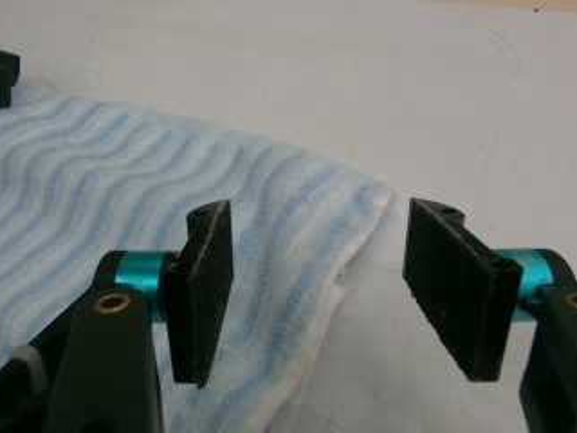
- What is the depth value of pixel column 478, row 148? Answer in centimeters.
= 18.8
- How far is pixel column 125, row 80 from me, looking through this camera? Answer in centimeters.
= 27.6
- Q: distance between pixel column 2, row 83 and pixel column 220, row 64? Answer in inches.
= 5.2
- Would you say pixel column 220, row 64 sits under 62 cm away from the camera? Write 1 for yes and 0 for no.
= 1
